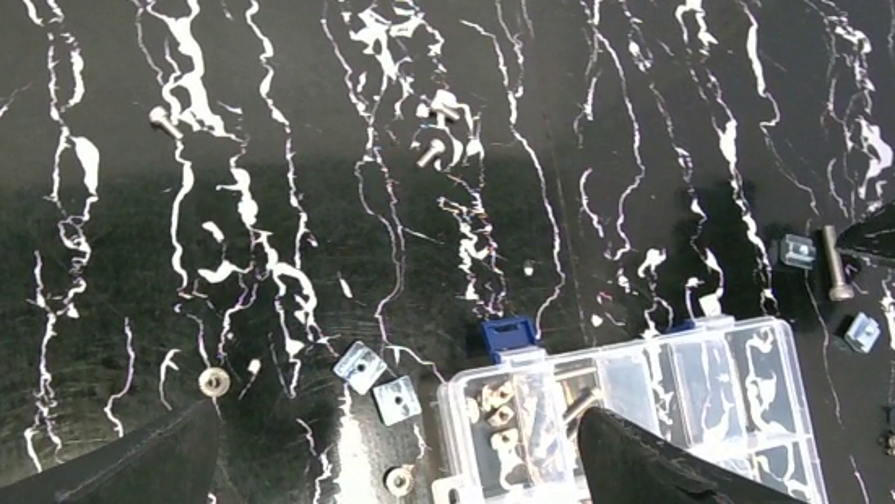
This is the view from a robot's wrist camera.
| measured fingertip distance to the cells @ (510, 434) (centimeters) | 19.4 |
